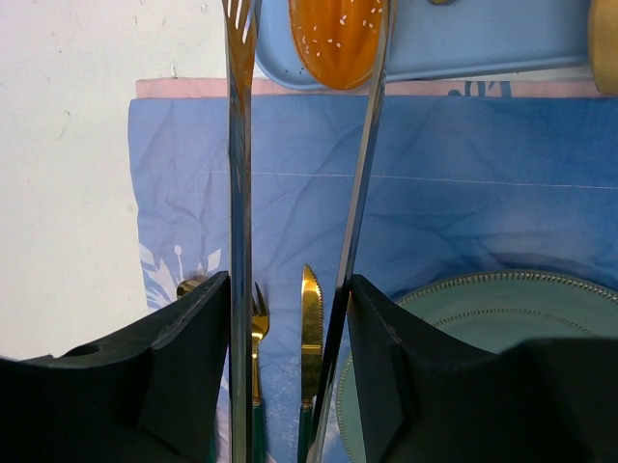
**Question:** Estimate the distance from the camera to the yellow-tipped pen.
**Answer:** The camera can't see the yellow-tipped pen from here.

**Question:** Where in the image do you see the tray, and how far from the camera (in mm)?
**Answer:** x=483, y=40, 202 mm

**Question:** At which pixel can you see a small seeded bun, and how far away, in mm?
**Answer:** x=338, y=40, 185 mm

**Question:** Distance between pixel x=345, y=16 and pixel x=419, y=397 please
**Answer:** 178 mm

